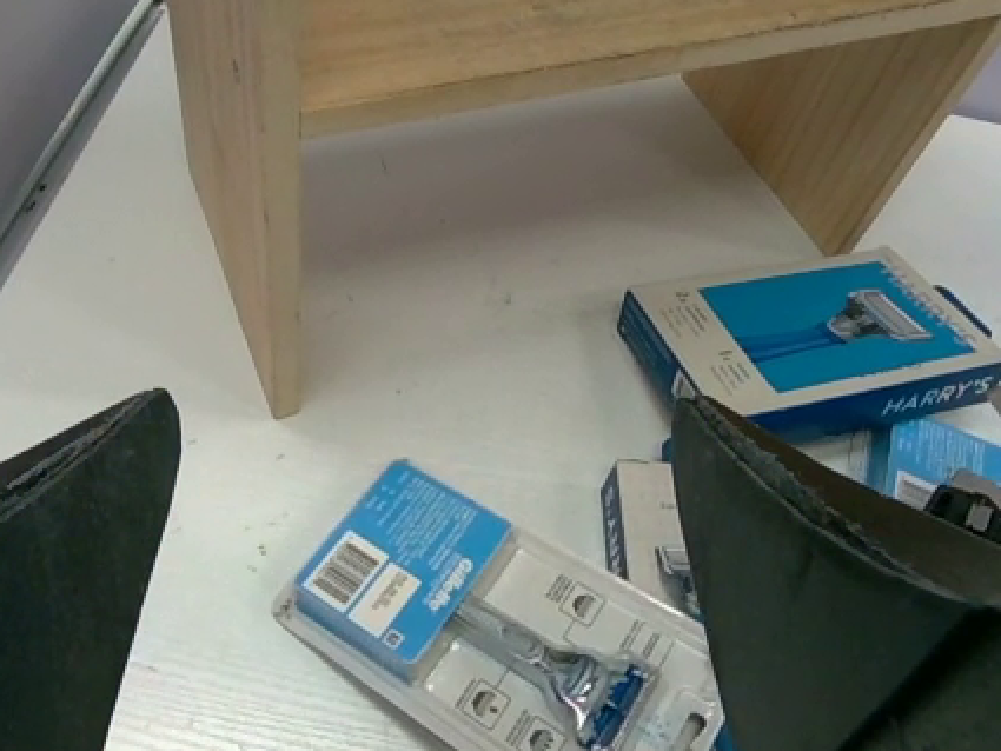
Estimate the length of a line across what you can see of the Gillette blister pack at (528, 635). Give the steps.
Real span ≈ 10.0 cm
Edges: (452, 745), (581, 562)
Span in pixels = √((581 - 452)² + (745 - 562)²) = 224 px
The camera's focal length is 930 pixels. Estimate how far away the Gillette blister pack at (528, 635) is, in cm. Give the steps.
Depth = focal length × real span / span in pixels = 930 × 10.0 / 224 = 41.5 cm
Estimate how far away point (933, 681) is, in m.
0.067
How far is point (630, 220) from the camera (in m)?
0.626
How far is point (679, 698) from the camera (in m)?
0.401
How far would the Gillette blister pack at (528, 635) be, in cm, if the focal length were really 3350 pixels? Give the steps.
Depth = focal length × real span / span in pixels = 3350 × 10.0 / 224 = 149.6 cm
